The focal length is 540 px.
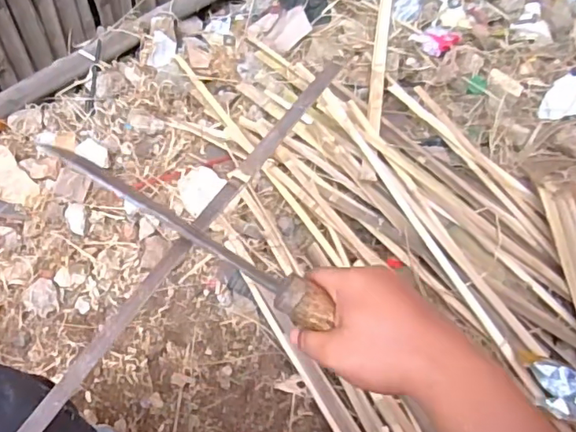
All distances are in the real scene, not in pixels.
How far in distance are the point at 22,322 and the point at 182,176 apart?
0.347 meters

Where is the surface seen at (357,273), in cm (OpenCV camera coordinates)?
(4.7, 4.1, 40.1)

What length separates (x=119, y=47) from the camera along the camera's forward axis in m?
0.989

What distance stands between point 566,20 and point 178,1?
2.695ft

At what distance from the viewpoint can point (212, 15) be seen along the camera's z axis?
1164 millimetres

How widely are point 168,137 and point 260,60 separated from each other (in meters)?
0.261

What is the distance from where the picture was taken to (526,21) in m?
1.227

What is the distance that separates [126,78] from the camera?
99.0 cm

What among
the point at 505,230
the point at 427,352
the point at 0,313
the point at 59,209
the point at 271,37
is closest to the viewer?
the point at 427,352

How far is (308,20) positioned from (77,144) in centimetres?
56.3

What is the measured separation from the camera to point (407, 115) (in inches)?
41.82

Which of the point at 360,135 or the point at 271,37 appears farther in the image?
the point at 271,37

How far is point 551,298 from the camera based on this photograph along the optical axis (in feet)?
2.836

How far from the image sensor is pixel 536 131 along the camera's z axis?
1.067 metres

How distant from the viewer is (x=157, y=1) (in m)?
1.051

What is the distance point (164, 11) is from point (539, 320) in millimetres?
848

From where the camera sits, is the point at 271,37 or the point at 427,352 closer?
the point at 427,352

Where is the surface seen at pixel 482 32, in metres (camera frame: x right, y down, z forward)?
(0.400, -0.389, 1.185)

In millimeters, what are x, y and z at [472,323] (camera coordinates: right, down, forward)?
(264, 156, 844)

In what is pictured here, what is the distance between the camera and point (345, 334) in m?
0.383

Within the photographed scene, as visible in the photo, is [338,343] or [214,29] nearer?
[338,343]

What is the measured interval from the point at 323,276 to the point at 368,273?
3.4cm

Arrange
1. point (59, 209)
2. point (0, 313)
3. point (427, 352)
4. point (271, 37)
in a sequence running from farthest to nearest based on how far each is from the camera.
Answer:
point (271, 37)
point (59, 209)
point (0, 313)
point (427, 352)
